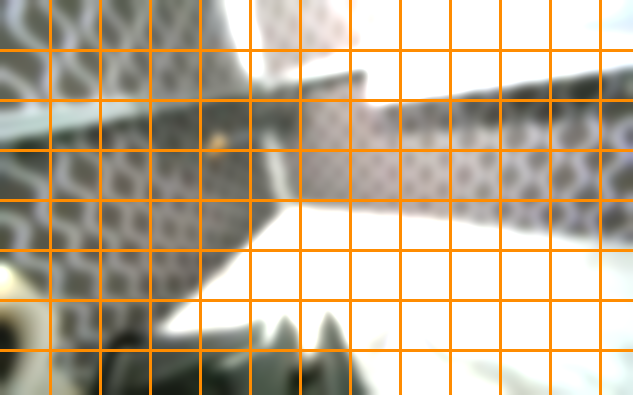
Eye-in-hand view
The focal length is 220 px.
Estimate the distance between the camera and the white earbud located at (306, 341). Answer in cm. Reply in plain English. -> Looking through the camera, the white earbud located at (306, 341) is about 8.5 centimetres away.
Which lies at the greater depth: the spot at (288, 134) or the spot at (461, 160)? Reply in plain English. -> Of the spot at (288, 134) and the spot at (461, 160), the more distant from the viewpoint is the spot at (288, 134).
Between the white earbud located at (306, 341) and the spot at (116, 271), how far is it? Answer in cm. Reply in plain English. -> The distance separating the spot at (116, 271) and the white earbud located at (306, 341) is roughly 50.7 centimetres.
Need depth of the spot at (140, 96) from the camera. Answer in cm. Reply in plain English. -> The distance between the lens and the spot at (140, 96) is 40.2 centimetres.
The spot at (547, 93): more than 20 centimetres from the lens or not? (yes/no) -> Yes.
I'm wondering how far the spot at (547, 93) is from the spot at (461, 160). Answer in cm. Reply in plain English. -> The estimated distance from the spot at (547, 93) to the spot at (461, 160) is 17.5 centimetres.
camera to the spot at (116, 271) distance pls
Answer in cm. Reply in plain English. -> Seen from the camera, the spot at (116, 271) lies at a depth of 42.6 centimetres.
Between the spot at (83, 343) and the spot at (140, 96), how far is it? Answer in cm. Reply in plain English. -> The real-world distance between the spot at (140, 96) and the spot at (83, 343) is approximately 42.5 centimetres.
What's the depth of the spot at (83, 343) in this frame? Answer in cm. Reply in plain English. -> Relative to the camera, the spot at (83, 343) sits at a depth of 39.0 centimetres.
